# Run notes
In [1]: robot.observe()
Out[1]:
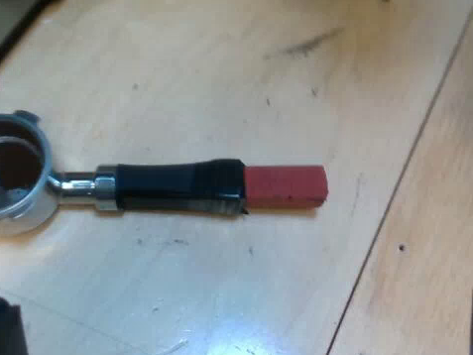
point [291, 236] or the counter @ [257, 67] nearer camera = Point [291, 236]
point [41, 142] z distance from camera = 0.326 metres
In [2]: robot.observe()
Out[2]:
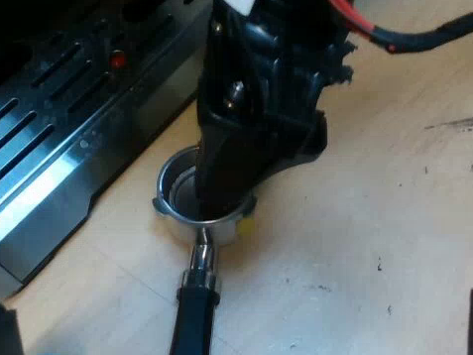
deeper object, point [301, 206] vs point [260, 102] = Point [301, 206]
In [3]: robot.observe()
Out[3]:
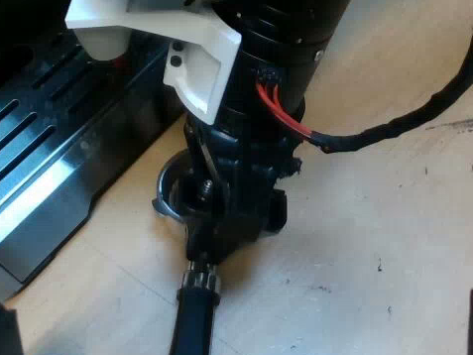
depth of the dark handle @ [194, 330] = 0.329 metres
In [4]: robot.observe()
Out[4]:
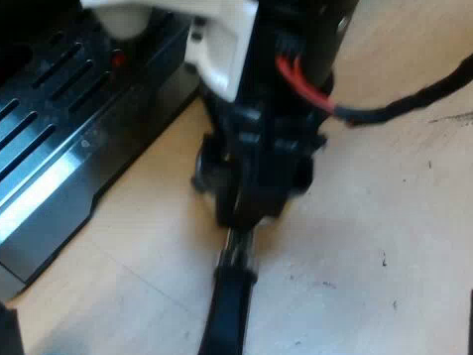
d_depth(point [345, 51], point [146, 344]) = 0.101 metres
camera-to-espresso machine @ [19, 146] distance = 0.356 metres
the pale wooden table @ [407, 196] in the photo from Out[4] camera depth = 0.390 metres
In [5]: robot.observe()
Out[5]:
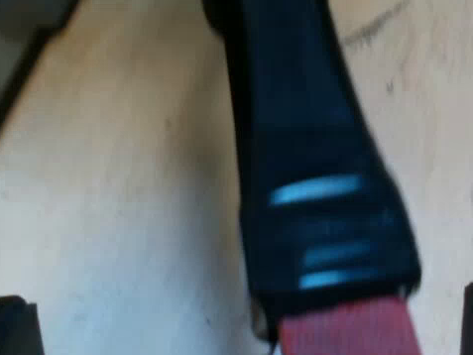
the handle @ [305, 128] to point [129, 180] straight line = 0.211 metres
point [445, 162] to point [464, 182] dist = 0.013 metres
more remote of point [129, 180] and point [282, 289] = Point [129, 180]
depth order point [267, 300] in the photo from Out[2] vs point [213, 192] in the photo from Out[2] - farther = Point [267, 300] in the photo from Out[2]
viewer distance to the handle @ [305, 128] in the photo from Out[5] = 0.094 metres
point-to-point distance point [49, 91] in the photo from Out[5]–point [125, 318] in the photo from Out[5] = 0.133 metres
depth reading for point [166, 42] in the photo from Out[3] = 0.394 metres
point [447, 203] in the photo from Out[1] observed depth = 0.362 metres
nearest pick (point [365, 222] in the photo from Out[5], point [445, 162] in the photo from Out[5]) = Point [365, 222] in the photo from Out[5]
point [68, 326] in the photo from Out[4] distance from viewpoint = 0.357 metres
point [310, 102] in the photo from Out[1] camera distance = 0.389 metres
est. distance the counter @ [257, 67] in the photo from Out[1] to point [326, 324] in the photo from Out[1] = 0.174 metres
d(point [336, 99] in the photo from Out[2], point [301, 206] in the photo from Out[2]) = 0.090 metres
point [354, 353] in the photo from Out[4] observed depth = 0.342 metres
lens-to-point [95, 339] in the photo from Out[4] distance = 0.352 metres
